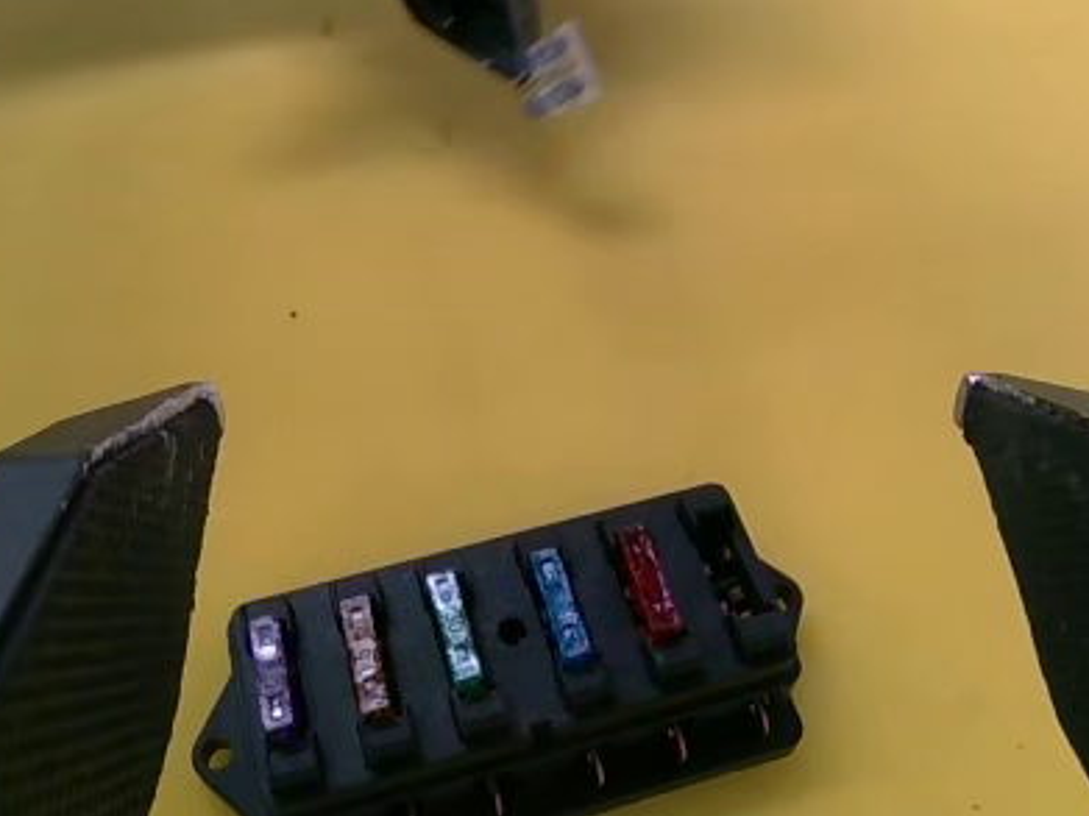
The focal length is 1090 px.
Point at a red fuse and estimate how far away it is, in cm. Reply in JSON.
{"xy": [647, 589], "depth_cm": 19.2}
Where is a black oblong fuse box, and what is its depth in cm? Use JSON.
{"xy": [430, 708], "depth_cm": 18.3}
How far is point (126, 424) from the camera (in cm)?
8.4
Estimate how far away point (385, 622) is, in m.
0.193
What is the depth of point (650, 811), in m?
0.191
